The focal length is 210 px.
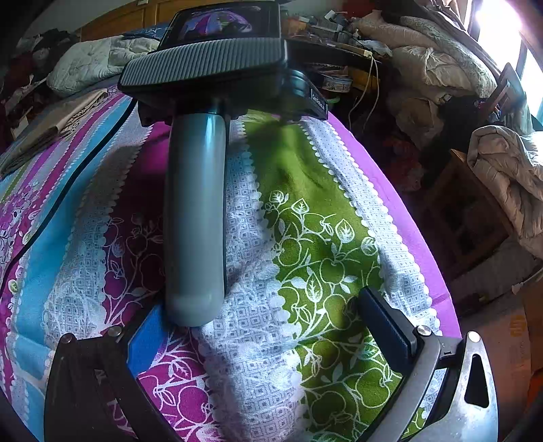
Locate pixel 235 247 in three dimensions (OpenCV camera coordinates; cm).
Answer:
(-2.0, 1.2, 11.9)

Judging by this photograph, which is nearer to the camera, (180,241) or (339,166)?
(180,241)

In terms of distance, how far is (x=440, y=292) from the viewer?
11.1cm

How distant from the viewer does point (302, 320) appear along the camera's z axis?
3.92 inches

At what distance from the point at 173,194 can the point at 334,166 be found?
0.457 feet

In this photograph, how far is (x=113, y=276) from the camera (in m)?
0.099

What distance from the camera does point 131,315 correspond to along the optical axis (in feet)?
0.292

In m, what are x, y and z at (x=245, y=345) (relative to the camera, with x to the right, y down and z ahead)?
(-0.012, 0.058, 0.089)

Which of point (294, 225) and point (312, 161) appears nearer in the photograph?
point (294, 225)

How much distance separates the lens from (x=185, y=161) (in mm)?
77

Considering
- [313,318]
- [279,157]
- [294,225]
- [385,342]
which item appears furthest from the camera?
[279,157]

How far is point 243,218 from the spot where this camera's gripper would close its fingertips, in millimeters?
45

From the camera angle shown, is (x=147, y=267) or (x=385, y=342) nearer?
(x=385, y=342)

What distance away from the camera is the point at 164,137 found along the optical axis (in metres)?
0.190

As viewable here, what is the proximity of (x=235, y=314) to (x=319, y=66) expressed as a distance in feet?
3.916

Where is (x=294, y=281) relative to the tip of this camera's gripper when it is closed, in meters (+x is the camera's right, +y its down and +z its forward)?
(0.013, -0.007, -0.019)

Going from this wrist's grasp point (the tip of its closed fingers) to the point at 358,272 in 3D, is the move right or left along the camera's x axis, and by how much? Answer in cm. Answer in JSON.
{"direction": "right", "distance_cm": 5.3}

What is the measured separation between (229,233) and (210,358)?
0.072 m

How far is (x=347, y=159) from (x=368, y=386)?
182 mm

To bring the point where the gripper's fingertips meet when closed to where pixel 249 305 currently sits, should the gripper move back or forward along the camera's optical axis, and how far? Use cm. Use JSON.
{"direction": "back", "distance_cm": 2.8}

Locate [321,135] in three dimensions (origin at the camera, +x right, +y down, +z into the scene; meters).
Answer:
(0.055, -0.095, 0.203)

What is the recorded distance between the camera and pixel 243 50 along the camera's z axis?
0.058 m

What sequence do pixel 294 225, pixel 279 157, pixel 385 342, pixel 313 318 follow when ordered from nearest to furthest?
pixel 385 342
pixel 313 318
pixel 294 225
pixel 279 157

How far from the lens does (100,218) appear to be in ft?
0.401

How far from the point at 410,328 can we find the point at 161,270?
129mm

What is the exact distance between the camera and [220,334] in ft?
0.299

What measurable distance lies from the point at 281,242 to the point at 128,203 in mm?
117
